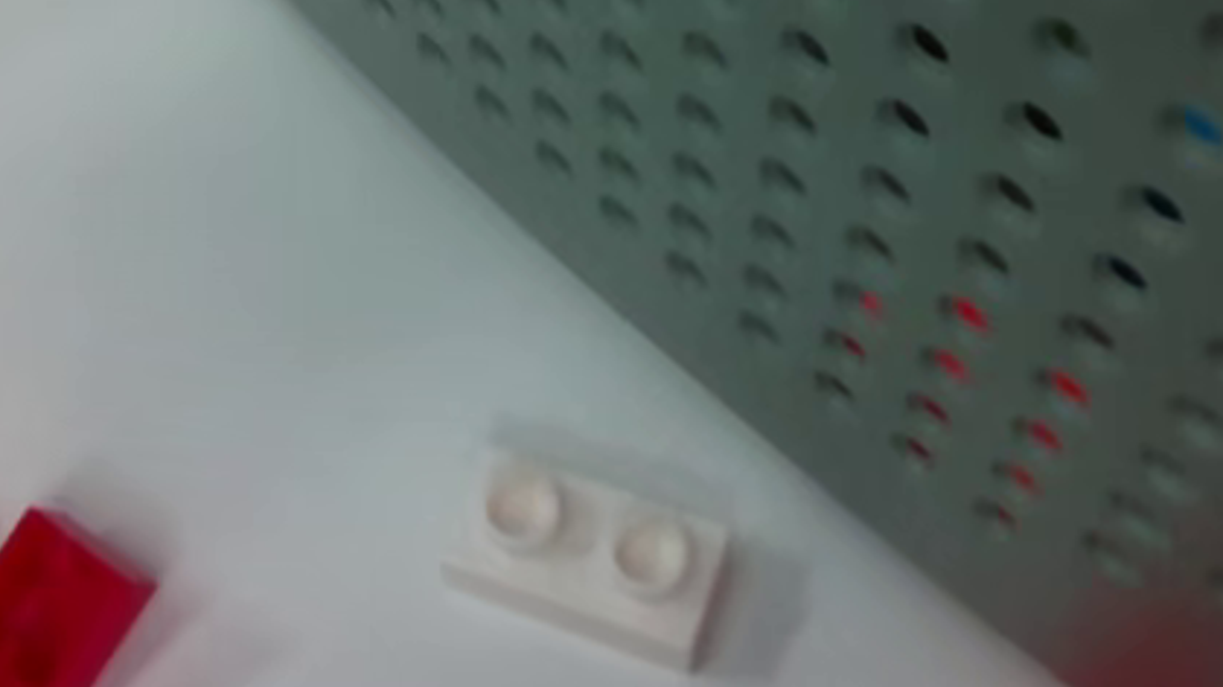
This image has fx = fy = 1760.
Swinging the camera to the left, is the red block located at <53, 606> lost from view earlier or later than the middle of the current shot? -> Later
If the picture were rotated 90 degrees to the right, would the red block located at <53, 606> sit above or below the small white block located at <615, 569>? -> Above
